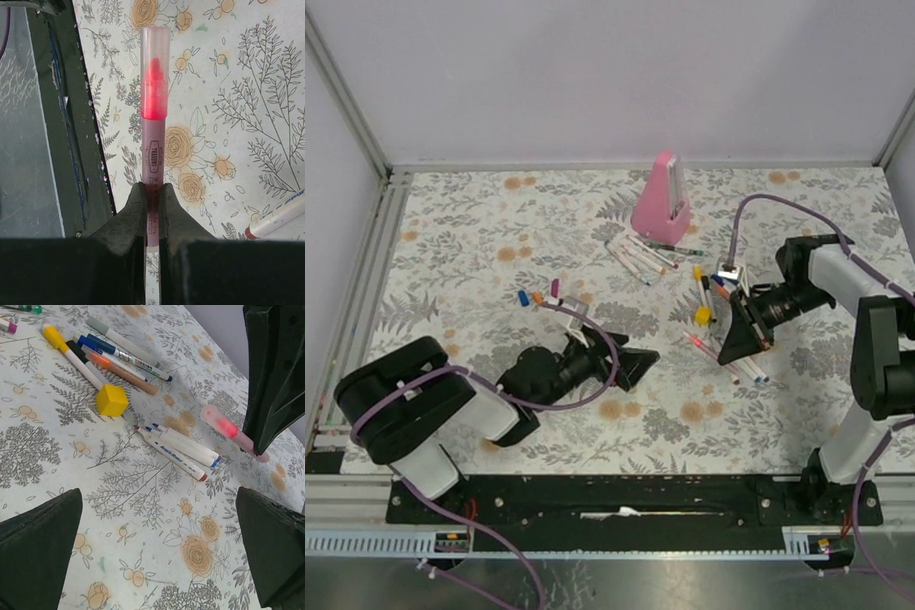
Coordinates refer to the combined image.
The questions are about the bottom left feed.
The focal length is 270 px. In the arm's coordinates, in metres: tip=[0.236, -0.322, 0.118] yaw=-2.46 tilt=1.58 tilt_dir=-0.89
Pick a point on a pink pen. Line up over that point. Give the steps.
Pink pen: pixel (229, 429)
Going straight down, the gripper lands at: (83, 556)
Gap right in the image ≈ 0.055 m
Gap up in the image ≈ 0.073 m
Image right, in the arm's axes = (cos(yaw), sin(yaw)) = (cos(-2.46), sin(-2.46)) = (-0.777, -0.630)
Image up, in the arm's axes = (-sin(yaw), cos(yaw)) = (0.630, -0.777)
Move = gap right × image right + gap up × image up = 0.055 × (-0.777, -0.630) + 0.073 × (0.630, -0.777) = (0.003, -0.091) m
Goal = tip + move = (0.236, -0.322) + (0.003, -0.091) = (0.239, -0.413) m
Length of the move = √(0.003² + (-0.091)²) = 0.091 m
Already lined up (within 0.02 m)? 0.091 ≥ 0.02, so no
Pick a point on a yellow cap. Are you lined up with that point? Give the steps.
Yellow cap: pixel (112, 400)
Going straight down, the gripper lands at: (83, 556)
Gap right in the image ≈ -0.010 m (measured in the arm's xy plane; from this camera angle, the point appears right of the landing spot)
Gap up in the image ≈ 0.160 m
Image right, in the arm's axes = (cos(yaw), sin(yaw)) = (cos(-2.46), sin(-2.46)) = (-0.777, -0.630)
Image up, in the arm's axes = (-sin(yaw), cos(yaw)) = (0.630, -0.777)
Move = gap right × image right + gap up × image up = -0.010 × (-0.777, -0.630) + 0.160 × (0.630, -0.777) = (0.109, -0.118) m
Goal = tip + move = (0.236, -0.322) + (0.109, -0.118) = (0.345, -0.440) m
Length of the move = √(0.109² + (-0.118)²) = 0.161 m
Lined up (within 0.02 m)? 0.161 ≥ 0.02, so no
